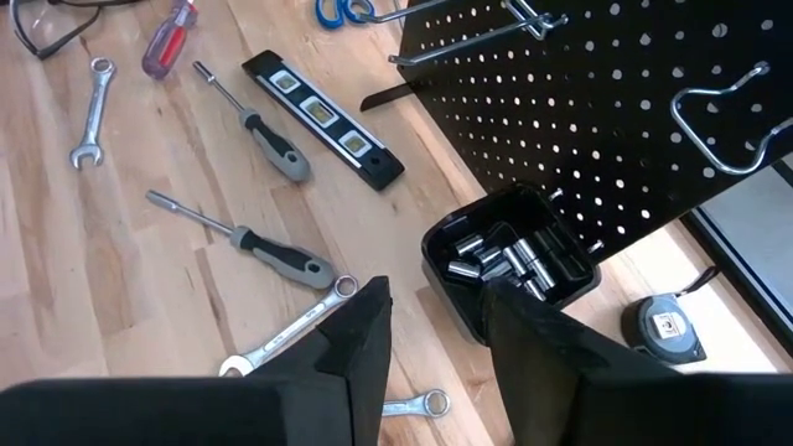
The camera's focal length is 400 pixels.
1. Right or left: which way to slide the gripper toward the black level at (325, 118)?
That's left.
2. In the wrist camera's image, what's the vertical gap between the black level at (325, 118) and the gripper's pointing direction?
You need 10 mm up.
